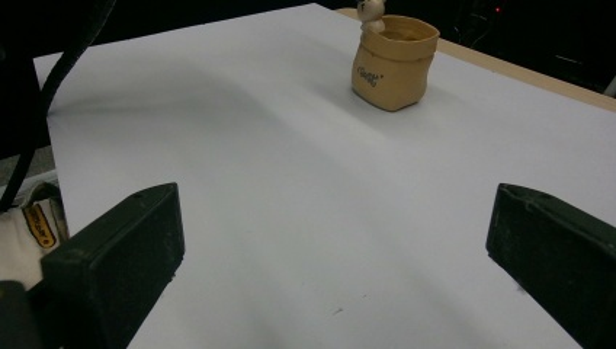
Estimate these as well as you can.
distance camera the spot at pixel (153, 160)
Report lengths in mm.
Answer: Somewhere near 283 millimetres.
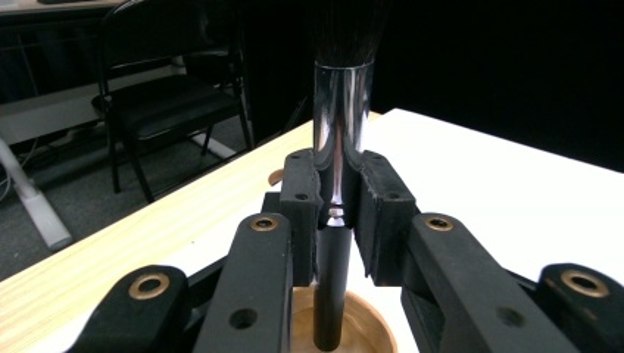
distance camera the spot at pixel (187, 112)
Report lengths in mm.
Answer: Somewhere near 1030 millimetres.
